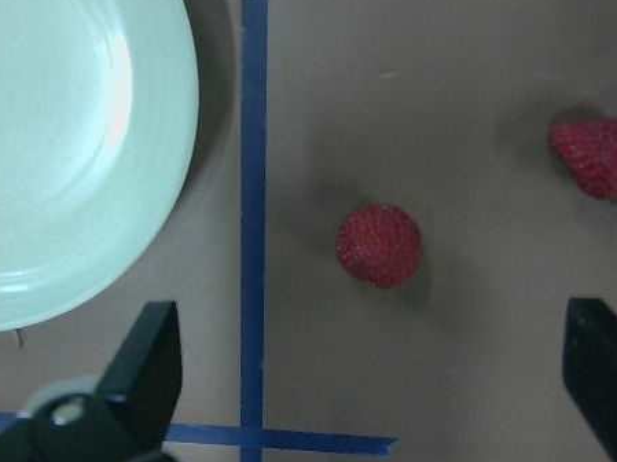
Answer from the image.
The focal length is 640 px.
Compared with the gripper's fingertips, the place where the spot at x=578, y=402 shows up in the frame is lower.
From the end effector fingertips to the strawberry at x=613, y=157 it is 11.0 centimetres.
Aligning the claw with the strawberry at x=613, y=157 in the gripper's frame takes 8.4 centimetres to the right and 2.9 centimetres up.
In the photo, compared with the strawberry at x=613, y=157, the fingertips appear lower.
